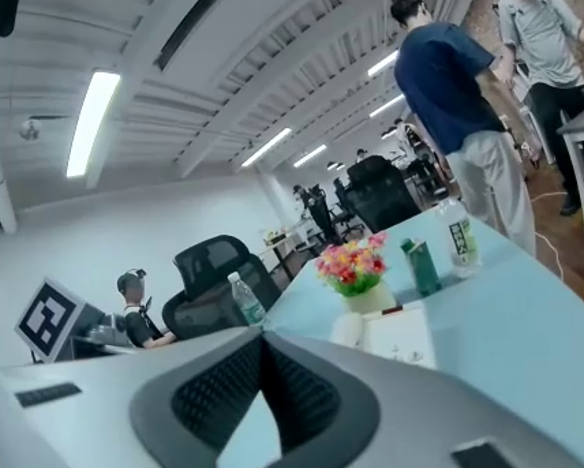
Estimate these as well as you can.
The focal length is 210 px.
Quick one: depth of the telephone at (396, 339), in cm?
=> The depth is 28.5 centimetres.
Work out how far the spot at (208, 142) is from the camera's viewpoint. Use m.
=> Maybe 2.844 metres.
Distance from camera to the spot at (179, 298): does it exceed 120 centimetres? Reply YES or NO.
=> NO
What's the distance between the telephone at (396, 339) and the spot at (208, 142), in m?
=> About 3.334 metres apart.
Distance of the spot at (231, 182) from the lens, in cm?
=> It's about 410.0 centimetres away.
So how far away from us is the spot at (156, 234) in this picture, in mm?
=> Maybe 2535 millimetres.
